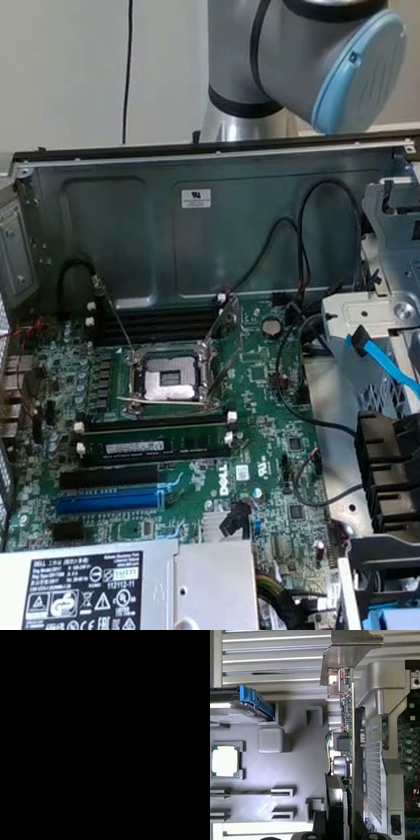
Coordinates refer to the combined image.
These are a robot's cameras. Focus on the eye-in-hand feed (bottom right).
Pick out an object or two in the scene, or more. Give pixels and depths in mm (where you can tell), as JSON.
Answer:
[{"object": "grey parts tray", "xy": [249, 783], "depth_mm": 393}, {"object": "gpu", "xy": [343, 742]}]

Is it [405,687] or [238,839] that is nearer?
[405,687]

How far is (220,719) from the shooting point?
33.2 cm

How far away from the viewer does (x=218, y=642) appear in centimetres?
42.3

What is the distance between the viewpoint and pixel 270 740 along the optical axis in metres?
0.258

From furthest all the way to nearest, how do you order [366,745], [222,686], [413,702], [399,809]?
1. [222,686]
2. [413,702]
3. [366,745]
4. [399,809]

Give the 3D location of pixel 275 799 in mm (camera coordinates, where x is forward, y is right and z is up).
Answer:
(387, -65, -106)

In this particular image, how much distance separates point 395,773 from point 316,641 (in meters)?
0.285

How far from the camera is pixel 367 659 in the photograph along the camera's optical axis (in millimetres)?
409

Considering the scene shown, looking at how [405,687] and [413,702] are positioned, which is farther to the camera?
[413,702]

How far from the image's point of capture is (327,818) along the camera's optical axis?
4.76 inches

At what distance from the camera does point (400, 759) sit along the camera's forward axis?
14.88 inches

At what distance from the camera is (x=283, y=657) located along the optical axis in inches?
16.26

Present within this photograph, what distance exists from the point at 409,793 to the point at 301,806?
17.7 centimetres

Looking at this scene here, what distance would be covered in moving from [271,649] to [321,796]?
0.273m

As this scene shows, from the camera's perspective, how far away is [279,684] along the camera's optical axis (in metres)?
0.410

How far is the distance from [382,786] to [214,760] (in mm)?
272

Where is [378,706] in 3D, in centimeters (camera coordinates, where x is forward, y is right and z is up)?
(24.4, 6.7, 3.0)
